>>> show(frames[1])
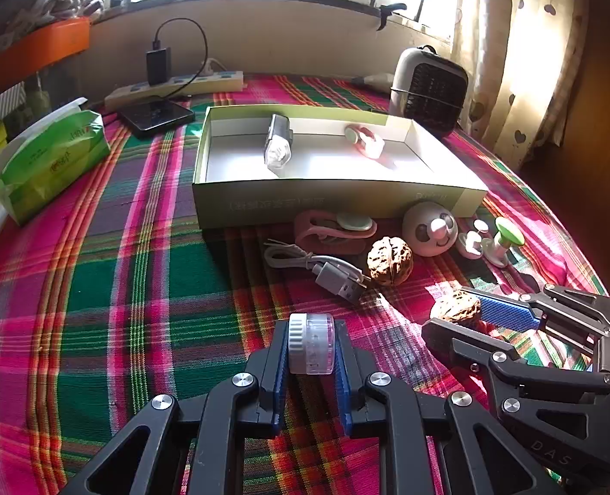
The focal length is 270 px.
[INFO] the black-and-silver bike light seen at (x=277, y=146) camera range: 0.210 metres
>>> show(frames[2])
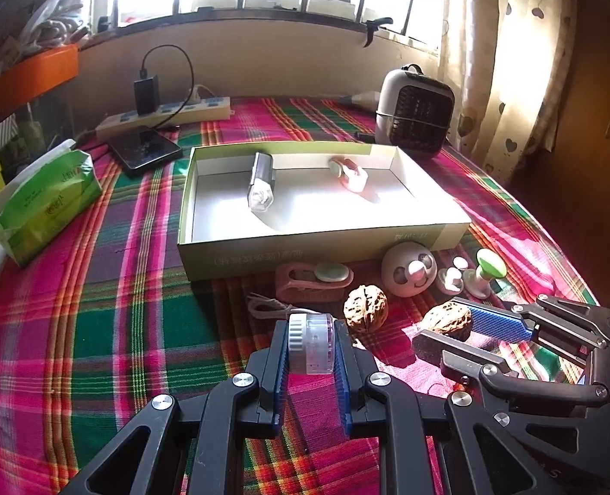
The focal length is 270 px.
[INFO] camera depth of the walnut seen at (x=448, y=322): 0.124 metres
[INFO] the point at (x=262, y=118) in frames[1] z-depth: 0.254 metres
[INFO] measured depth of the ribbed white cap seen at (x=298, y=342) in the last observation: 0.098 metres
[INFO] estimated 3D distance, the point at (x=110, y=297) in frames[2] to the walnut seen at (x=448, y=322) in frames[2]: 0.223 metres
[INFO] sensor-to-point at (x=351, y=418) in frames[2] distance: 0.063 metres
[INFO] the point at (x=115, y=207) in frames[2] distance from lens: 0.223 metres
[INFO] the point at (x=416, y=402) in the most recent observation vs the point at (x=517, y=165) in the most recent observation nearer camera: the point at (x=416, y=402) in the most recent observation
